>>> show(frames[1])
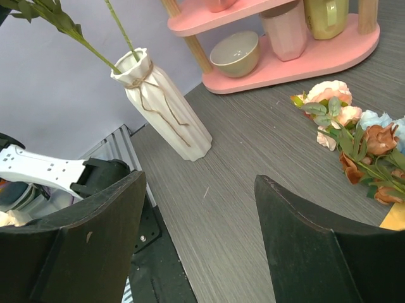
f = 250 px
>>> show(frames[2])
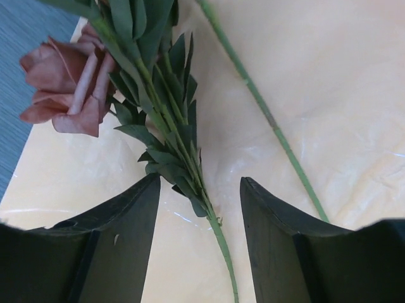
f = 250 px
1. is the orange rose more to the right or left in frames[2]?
left
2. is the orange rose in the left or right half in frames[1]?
right
